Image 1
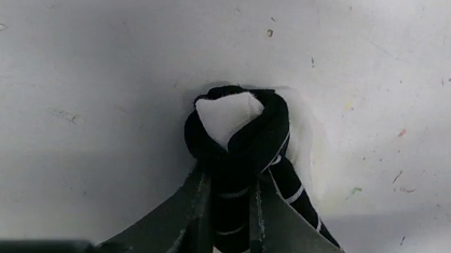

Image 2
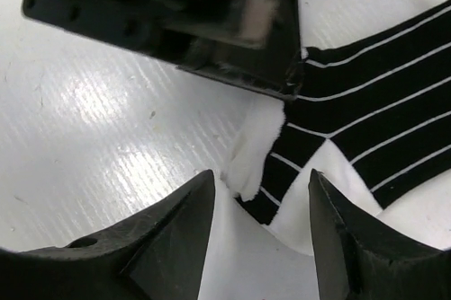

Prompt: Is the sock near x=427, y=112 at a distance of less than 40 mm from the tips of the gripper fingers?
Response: No.

